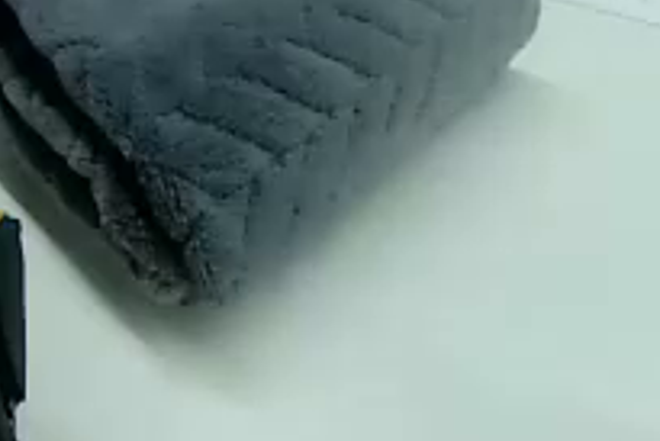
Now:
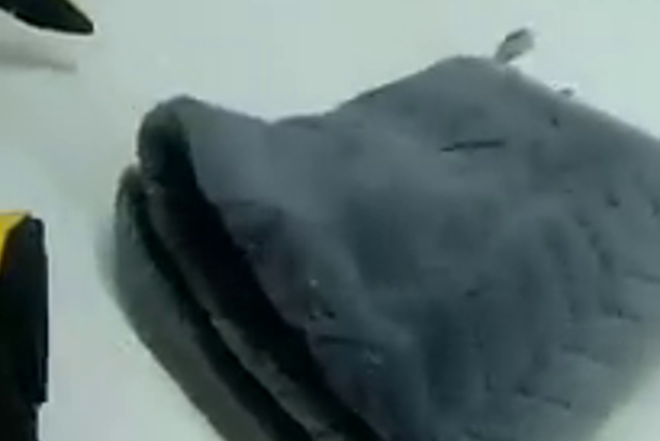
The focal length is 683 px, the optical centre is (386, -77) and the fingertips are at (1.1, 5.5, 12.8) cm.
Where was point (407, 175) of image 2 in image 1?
out of view
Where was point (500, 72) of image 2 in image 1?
out of view
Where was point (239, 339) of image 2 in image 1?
[20, 92]
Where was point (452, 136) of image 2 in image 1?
out of view
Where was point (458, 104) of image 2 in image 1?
out of view
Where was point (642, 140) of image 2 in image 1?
out of view
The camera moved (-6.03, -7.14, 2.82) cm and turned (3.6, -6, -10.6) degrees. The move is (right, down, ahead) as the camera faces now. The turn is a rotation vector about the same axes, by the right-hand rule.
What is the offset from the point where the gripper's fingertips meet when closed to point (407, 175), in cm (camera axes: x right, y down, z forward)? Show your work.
Match in image 1: out of view, so can't triangulate
Estimated depth ≈ 22.7 cm
Right of the camera ≈ 0.7 cm
Down from the camera ≈ 8.8 cm
From the fingertips = (right, down, depth) − fingertips = (0.7, 8.8, 22.7) − (1.1, 5.5, 12.8) = (-0.4, 3.3, 9.9) cm
Would closing now pinch that exact spot? no
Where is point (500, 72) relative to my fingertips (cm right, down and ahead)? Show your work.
Match in image 1: out of view, so can't triangulate
Estimated depth ≈ 30.0 cm
Right of the camera ≈ 5.1 cm
Down from the camera ≈ 6.7 cm
From the fingertips = (right, down, depth) − fingertips = (5.1, 6.7, 30.0) − (1.1, 5.5, 12.8) = (4.0, 1.2, 17.2) cm
Would closing now pinch that exact spot? no
